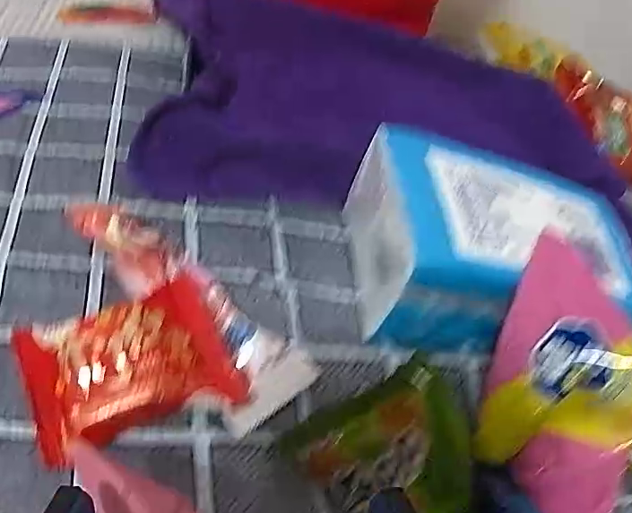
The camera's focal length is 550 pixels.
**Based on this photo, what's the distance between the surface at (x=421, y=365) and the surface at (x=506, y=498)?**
approx 0.090 m

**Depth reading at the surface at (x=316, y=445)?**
It's about 0.185 m away.

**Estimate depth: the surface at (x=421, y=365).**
0.163 m.

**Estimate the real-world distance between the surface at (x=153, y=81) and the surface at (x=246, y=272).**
It's about 0.164 m.

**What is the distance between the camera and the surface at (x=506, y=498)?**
Roughly 0.203 m.

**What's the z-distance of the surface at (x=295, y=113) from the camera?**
Its depth is about 0.349 m.

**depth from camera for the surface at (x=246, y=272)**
Close to 0.247 m.

